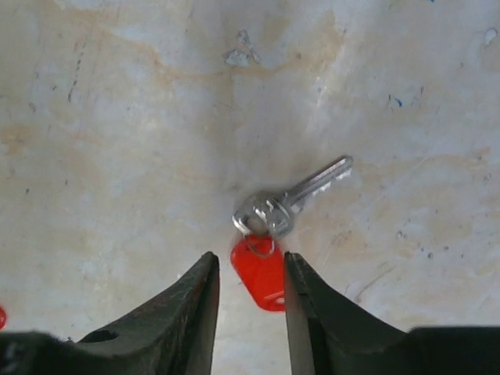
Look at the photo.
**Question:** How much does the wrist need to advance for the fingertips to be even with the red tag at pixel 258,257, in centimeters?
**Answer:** 1.3 centimeters ahead.

